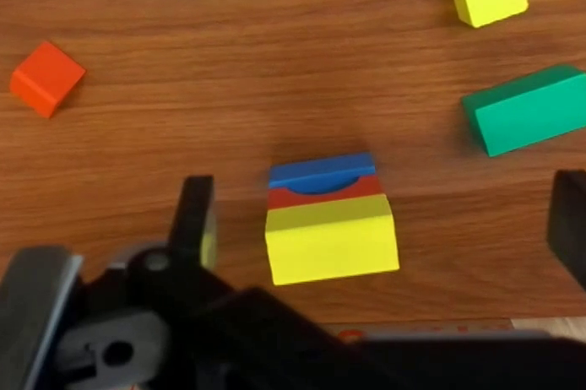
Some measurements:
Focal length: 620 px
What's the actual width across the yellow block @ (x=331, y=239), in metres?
About 0.036 m

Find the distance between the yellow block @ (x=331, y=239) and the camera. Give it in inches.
About 11.2 in

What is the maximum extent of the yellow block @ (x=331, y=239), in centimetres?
About 5.9 cm

